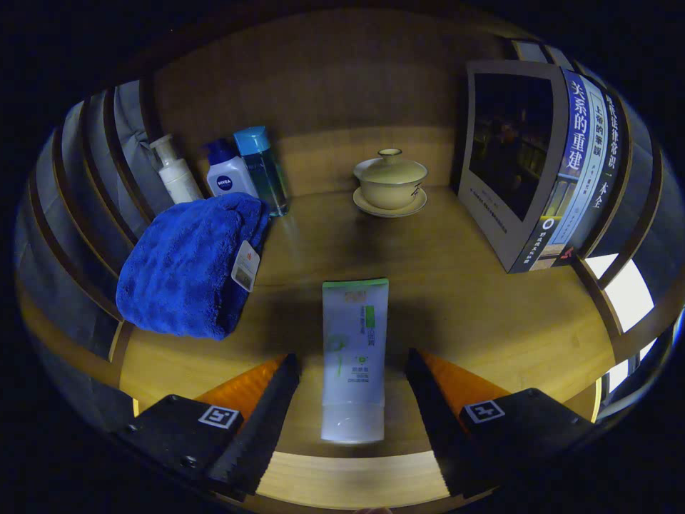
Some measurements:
[request] Could you check which is nearer to the camera, the books at pixel (531, 165) or the lidded cup at pixel (389, 183)?
[A] the lidded cup [B] the books
[reply] [B]
[request] In terms of distance to the camera, which is greater: the spot at (301, 97) or the towel at pixel (192, 266)?
[A] the towel at pixel (192, 266) [B] the spot at (301, 97)
[reply] [B]
[request] Next: depth of the bottles at pixel (230, 175) minus depth of the paper-like tag at pixel (245, 266).
[A] 0.7 centimeters [B] 5.3 centimeters [C] 2.7 centimeters [D] 1.4 centimeters
[reply] [B]
[request] Looking at this photo, is the spot at (236, 418) farther from the camera than the spot at (303, 178)?
[A] No [B] Yes
[reply] [A]
[request] Tell me the distance between the lidded cup at pixel (389, 183) and the paper-like tag at pixel (245, 266).
[A] 63.2 centimeters [B] 34.6 centimeters [C] 19.0 centimeters
[reply] [C]
[request] Need the farther of the spot at (416, 308) and the spot at (300, 128) from the camera.
[A] the spot at (416, 308) [B] the spot at (300, 128)
[reply] [B]
[request] From where this photo was taken, how far away is the spot at (511, 348)?
[A] 8.5 centimeters [B] 14.6 centimeters
[reply] [B]
